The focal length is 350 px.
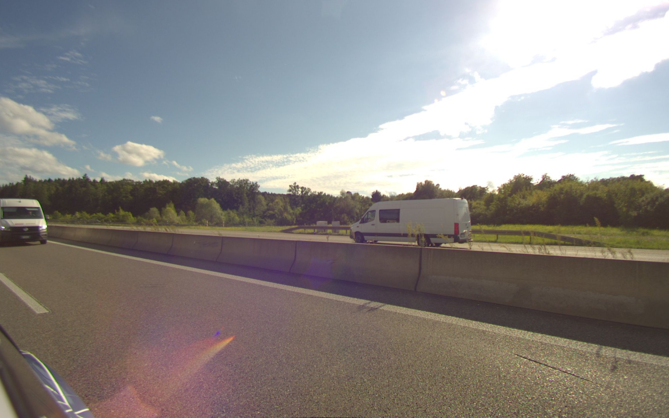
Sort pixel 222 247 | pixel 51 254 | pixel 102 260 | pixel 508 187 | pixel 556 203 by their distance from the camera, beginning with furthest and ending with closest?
pixel 508 187 > pixel 556 203 > pixel 51 254 > pixel 102 260 > pixel 222 247

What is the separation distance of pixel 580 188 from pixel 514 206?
1416 inches

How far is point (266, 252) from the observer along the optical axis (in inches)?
382

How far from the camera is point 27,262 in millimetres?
11777

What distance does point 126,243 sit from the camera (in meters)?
16.4

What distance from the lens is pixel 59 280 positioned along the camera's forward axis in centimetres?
819

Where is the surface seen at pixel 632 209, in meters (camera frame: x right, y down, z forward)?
(28.78, 0.15, 32.95)

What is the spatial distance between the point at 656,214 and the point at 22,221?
48381mm

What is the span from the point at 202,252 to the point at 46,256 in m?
6.68

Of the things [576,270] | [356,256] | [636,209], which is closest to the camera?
[576,270]

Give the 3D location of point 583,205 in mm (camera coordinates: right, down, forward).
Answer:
(29272, -244, 40117)

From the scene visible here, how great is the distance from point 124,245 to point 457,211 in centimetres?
1623

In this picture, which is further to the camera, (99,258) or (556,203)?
(556,203)

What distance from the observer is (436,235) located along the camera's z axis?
59.1 feet

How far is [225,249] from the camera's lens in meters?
11.0

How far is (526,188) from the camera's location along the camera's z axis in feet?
190

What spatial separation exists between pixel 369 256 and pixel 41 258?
12.8 metres

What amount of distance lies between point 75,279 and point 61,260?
196 inches

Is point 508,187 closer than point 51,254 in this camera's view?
No

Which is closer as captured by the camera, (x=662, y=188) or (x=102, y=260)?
(x=102, y=260)

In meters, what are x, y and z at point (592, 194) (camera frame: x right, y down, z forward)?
(30.13, -1.47, 39.72)

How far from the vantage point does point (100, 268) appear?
9.99 meters

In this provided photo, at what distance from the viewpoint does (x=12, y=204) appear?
67.1 feet
